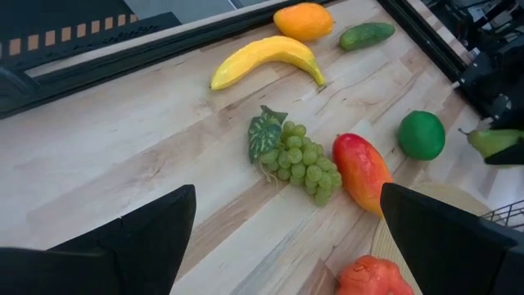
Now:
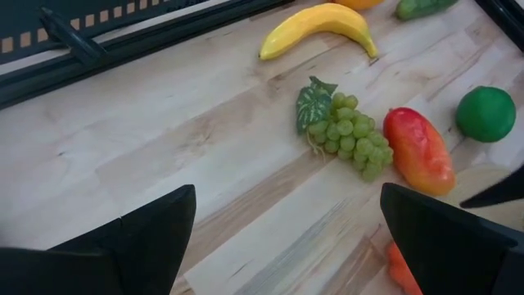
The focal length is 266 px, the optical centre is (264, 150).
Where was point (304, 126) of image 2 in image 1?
[255, 156]
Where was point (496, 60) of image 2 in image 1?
[428, 85]
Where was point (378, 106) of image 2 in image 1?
[327, 132]
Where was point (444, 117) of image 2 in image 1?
[387, 139]
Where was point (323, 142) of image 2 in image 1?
[276, 170]
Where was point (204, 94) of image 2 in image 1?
[153, 127]
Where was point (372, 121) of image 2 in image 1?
[320, 148]
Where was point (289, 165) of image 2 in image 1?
[242, 194]
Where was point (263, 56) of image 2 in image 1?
[214, 87]
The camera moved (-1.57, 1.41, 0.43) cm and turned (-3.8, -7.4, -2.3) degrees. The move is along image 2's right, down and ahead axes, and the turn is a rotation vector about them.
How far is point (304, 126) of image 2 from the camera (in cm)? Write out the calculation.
In image 1: (255, 156)
Lens distortion: small
Without the rotation = (255, 156) rotated by (3.8, 7.4, 2.3) degrees = (290, 139)
Shift in x = 290 - 304 = -14 px
Pixels from centre = 290 - 264 = 26 px
Depth = (focal length × move right - pixels from centre × move ahead) / shift = (266 × (-1.57) - 26 × 0.43) / (-14) = (-417.62 - 11.18) / (-14) = -428.8 / (-14) = 30.6 cm
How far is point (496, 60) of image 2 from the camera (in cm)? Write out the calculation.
In image 1: (428, 85)
Lens distortion: small
Without the rotation = (428, 85) rotated by (3.8, 7.4, 2.3) degrees = (487, 67)
Shift in x = 487 - 496 = -9 px, too small to triangulate
Estimated depth ≈ 51.0 cm
